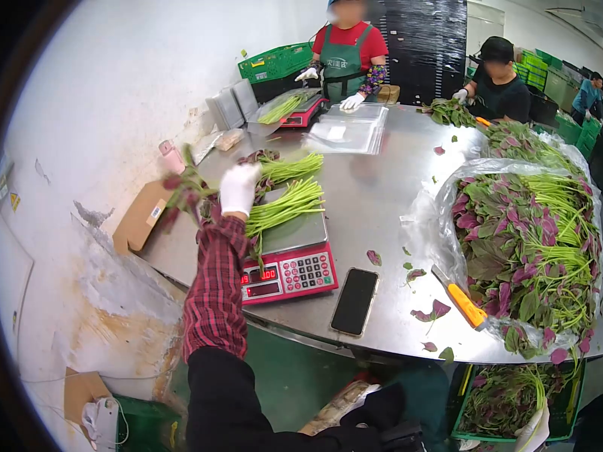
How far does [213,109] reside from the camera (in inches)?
50.36

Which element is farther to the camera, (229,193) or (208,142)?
(208,142)

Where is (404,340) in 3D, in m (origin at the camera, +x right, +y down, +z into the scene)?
(0.219, 0.253, 0.428)

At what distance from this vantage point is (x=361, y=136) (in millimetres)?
971

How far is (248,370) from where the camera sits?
27.6 centimetres

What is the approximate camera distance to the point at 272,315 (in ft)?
1.823

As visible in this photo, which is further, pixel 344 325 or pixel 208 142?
pixel 208 142

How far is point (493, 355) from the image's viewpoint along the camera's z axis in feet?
1.073

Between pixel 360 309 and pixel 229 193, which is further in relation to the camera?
pixel 360 309

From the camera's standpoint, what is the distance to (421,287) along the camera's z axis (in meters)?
0.494

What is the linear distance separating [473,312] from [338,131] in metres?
0.932

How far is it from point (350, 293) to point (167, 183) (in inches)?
20.44

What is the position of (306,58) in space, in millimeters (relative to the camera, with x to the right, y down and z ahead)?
(-29, -1414, 1594)

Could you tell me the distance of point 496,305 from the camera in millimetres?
364

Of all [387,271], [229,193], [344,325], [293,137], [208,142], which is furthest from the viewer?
[208,142]

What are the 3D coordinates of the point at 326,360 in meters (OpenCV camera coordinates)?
(0.105, 0.688, 1.041)

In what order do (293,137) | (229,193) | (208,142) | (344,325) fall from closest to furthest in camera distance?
(229,193) < (344,325) < (293,137) < (208,142)

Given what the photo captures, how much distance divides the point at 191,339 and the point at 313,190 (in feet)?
1.521

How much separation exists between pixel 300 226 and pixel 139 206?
113.0cm

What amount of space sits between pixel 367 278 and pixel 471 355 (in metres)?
0.327

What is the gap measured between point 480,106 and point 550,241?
113.3cm

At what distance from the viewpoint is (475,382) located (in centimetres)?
51.3

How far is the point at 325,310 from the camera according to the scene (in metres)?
0.524
